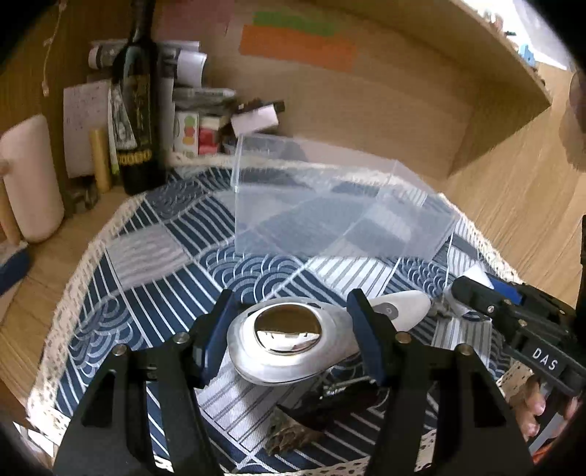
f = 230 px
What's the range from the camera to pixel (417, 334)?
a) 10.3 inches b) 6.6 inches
b)
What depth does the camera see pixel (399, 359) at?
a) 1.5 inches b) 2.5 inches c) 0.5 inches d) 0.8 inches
b)
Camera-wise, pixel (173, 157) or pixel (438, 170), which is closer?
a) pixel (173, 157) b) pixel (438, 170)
a)
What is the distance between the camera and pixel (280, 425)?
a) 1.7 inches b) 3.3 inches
b)
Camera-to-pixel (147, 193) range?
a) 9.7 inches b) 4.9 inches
a)
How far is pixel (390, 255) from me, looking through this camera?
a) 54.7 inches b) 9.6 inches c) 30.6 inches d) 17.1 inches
b)
